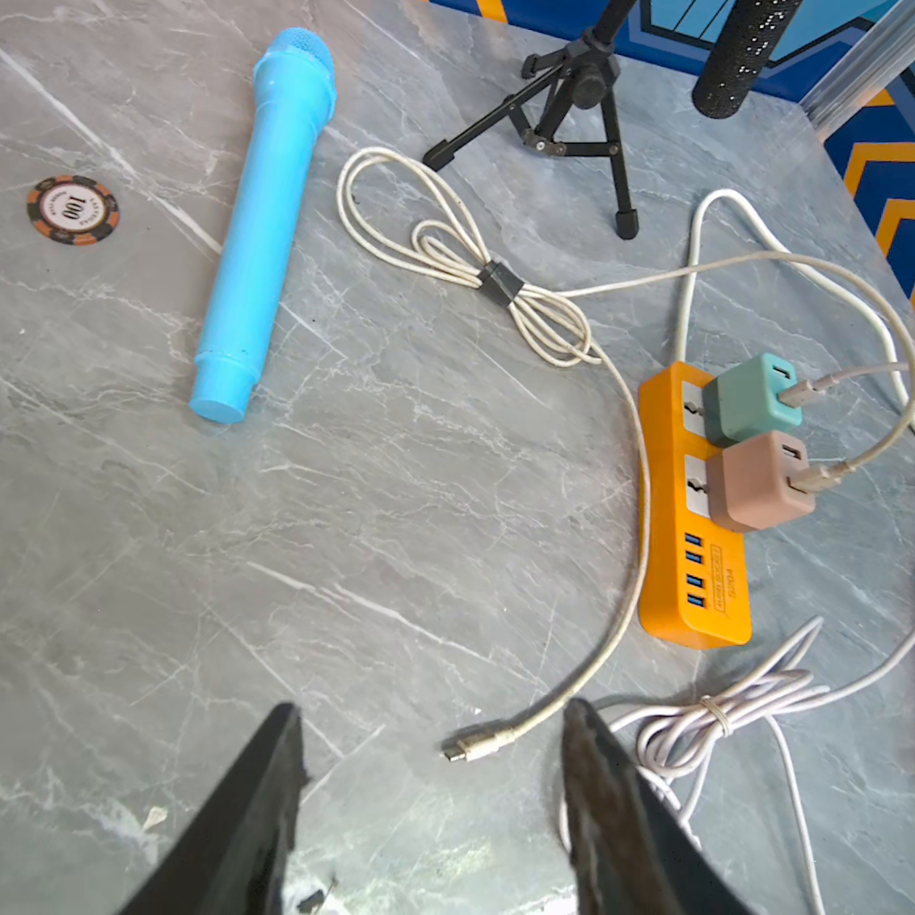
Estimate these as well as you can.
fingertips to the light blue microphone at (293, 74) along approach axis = 297 millimeters
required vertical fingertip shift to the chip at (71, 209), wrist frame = up: 53 millimeters
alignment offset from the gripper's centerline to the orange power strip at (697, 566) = right: 144 millimeters / down: 114 millimeters
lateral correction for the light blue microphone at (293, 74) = left
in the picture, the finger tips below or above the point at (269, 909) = above
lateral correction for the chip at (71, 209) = left: 184 millimeters
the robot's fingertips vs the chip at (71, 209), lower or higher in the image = lower
